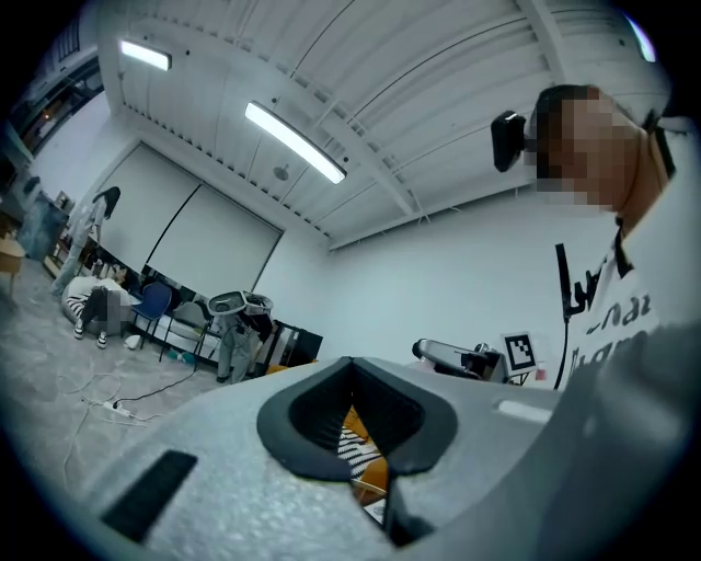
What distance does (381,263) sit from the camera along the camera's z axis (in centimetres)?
237.0

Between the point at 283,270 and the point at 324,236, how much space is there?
1174 mm

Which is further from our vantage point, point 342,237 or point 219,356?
point 342,237

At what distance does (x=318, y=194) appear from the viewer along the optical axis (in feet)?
8.080

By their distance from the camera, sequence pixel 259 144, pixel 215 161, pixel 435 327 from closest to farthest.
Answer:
pixel 435 327
pixel 259 144
pixel 215 161

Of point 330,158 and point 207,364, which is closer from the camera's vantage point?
point 330,158

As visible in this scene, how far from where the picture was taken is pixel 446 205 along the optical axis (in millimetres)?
1735

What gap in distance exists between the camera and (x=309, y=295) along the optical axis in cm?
323.1

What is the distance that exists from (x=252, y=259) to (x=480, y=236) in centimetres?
342.5

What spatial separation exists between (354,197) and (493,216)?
1830mm

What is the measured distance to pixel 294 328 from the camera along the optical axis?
6.987ft

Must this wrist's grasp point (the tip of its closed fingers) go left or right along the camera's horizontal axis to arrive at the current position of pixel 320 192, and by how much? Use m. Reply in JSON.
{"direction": "left", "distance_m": 0.498}

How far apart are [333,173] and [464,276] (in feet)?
5.573

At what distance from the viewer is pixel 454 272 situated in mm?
1520

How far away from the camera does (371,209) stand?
97.12 inches

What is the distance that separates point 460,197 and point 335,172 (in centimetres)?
140.9

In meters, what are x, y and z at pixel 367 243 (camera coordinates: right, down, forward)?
(0.281, -0.588, 2.883)

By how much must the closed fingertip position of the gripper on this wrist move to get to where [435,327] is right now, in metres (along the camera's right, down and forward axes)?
(0.771, 0.414, 1.302)

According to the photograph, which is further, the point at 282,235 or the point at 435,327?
the point at 282,235

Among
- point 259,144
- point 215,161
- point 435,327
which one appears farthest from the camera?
point 215,161

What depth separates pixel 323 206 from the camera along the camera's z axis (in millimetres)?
2701

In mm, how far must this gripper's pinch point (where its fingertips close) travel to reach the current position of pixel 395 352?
1680

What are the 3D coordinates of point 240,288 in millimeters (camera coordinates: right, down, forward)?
(-1957, 208, 2598)

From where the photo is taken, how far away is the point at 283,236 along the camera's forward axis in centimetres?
303.0

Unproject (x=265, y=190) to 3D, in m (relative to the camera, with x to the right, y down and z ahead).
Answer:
(-1.576, -1.597, 2.640)

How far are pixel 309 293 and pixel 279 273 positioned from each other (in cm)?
69.5

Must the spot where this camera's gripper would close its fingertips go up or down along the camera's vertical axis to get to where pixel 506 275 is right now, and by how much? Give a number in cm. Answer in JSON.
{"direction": "up", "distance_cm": 6.5}
